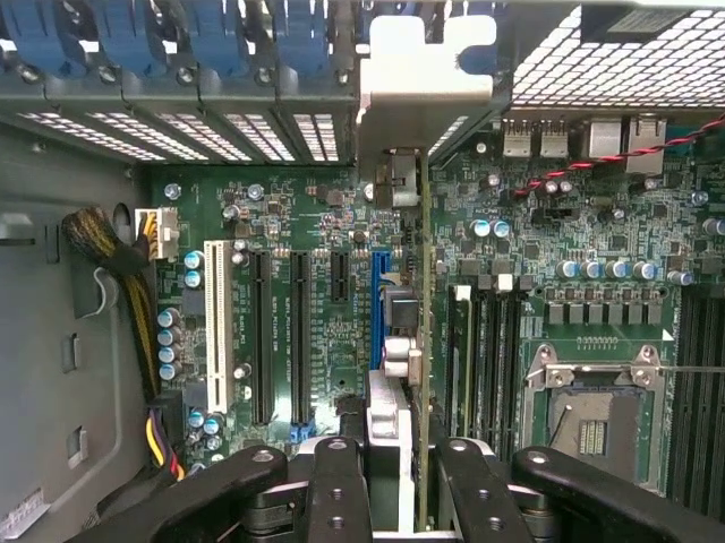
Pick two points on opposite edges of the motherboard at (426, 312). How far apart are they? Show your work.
Physical span ≈ 27.6 cm
Endpoints: (158, 304), (681, 320)
Span in the image = sqrt((681 - 158)^2 + (320 - 304)^2) = 523 px
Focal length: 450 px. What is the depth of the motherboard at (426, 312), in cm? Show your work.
Depth = focal length * physical span / span in the image = 450 * 27.6 / 523 = 23.7 cm
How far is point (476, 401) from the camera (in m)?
0.234
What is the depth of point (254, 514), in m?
0.093
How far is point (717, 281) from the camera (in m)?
0.233
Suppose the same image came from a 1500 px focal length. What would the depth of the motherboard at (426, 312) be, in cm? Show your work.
Depth = focal length * physical span / span in the image = 1500 * 27.6 / 523 = 79.2 cm
